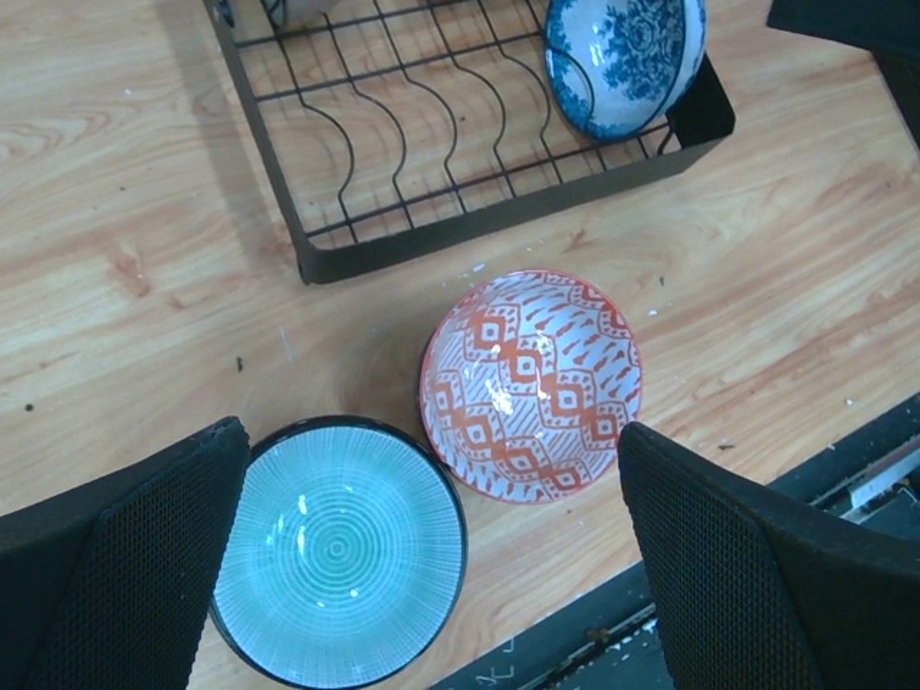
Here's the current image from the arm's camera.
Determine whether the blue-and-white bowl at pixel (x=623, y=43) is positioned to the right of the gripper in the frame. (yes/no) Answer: Yes
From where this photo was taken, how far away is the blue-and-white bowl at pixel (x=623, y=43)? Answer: 418 millimeters
